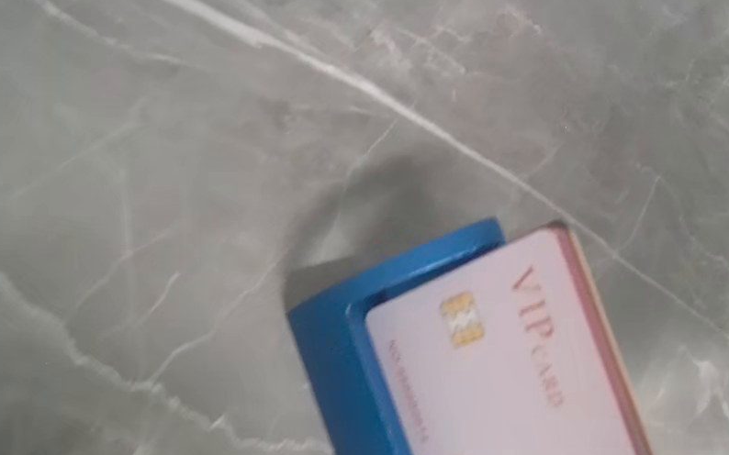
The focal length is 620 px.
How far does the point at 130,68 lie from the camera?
0.580 ft

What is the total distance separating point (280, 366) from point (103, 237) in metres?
0.055

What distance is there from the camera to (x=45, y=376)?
13.9cm

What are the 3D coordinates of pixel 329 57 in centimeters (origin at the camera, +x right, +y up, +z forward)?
(-1.2, 4.8, 21.1)

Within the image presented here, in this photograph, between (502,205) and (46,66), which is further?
(502,205)

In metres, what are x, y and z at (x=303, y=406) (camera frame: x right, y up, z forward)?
(-0.018, -0.047, 0.166)

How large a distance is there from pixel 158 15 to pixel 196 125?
0.104 feet

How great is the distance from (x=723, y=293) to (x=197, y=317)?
23.0cm

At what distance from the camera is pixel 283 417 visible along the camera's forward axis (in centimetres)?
16.2

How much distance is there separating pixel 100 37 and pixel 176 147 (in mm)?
33

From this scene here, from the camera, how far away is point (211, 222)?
0.172 meters

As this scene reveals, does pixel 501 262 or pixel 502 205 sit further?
pixel 502 205

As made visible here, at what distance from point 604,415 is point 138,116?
5.47 inches

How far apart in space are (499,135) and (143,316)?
0.143 meters

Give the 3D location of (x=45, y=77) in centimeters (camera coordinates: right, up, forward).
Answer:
(-8.2, 3.4, 16.5)

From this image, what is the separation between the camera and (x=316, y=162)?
0.195 meters

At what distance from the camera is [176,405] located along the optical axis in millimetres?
150

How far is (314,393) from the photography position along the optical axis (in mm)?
168

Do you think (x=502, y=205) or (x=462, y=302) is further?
(x=502, y=205)

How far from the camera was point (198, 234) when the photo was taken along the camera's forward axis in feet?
0.555

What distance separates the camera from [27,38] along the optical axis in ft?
0.547
